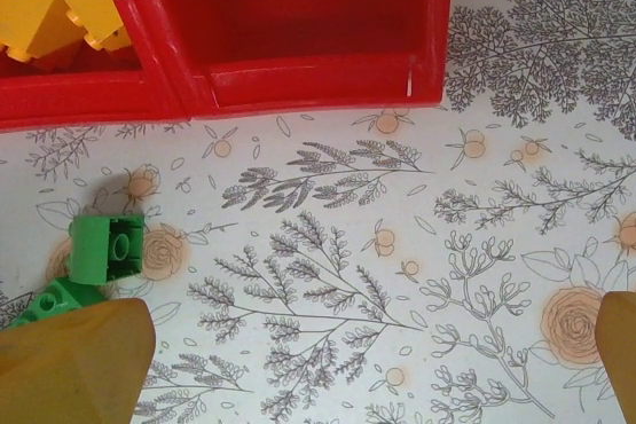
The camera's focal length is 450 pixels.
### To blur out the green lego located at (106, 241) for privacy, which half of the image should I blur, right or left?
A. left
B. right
A.

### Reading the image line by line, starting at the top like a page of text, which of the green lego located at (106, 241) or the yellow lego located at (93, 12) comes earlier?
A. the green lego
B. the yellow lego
B.

